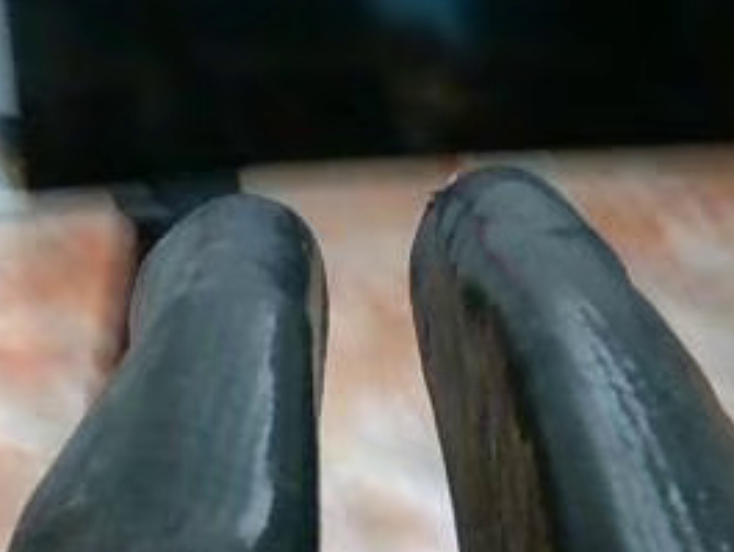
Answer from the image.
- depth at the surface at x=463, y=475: 8 cm
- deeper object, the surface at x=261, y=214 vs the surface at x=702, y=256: the surface at x=702, y=256
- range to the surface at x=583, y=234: 9 cm
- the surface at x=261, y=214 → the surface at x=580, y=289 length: 3 cm
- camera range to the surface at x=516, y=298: 8 cm
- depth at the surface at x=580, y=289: 8 cm
